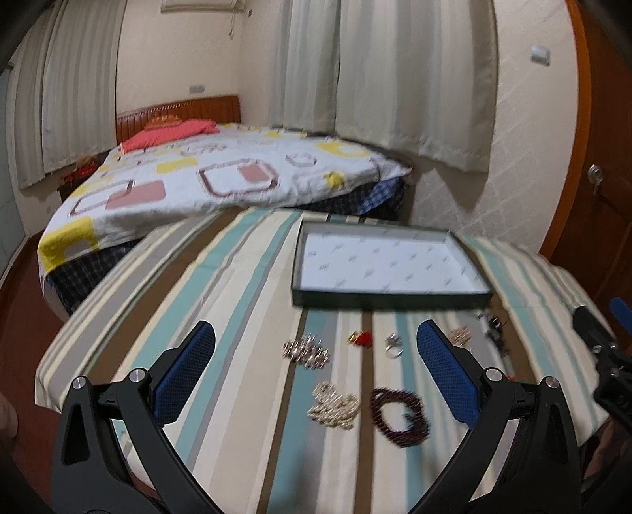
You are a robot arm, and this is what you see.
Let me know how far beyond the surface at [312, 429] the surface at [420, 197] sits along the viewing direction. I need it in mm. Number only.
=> 905
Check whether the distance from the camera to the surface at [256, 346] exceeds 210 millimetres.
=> yes
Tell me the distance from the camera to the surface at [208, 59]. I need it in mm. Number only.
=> 1813
